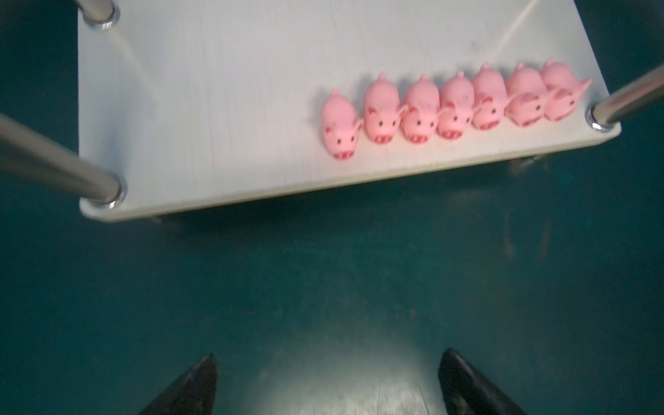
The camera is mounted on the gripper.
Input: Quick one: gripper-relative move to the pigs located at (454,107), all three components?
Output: Right 11.2 cm; up 8.3 cm; forward 15.9 cm
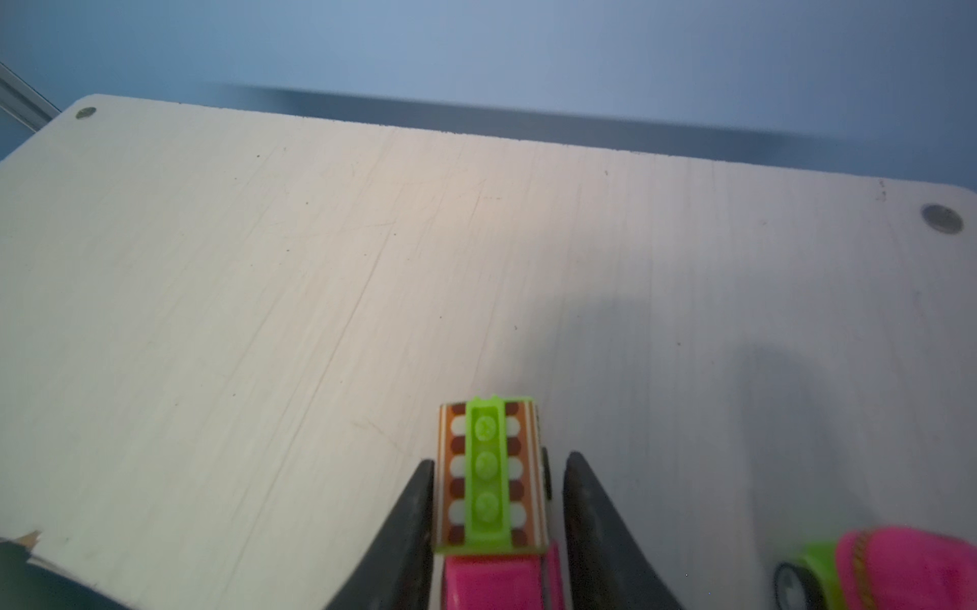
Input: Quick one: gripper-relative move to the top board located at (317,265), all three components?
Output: Left 7.3 cm; up 2.7 cm; forward 7.5 cm
